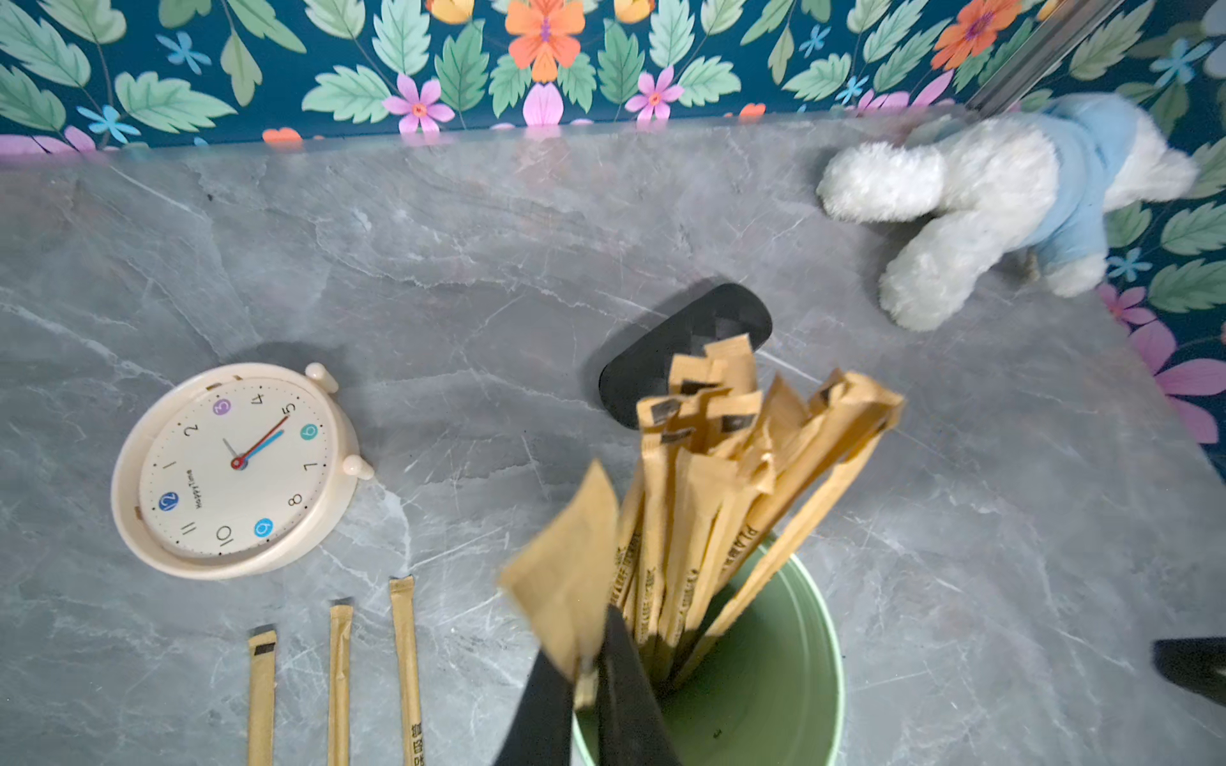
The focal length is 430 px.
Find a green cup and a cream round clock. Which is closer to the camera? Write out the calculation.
Green cup: at (785, 706), depth ≈ 17.4 cm
Cream round clock: at (240, 466), depth ≈ 26.5 cm
Depths: 17.4 < 26.5
Answer: green cup
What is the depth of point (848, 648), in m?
0.306
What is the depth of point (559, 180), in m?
0.420
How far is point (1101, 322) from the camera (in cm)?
45.7
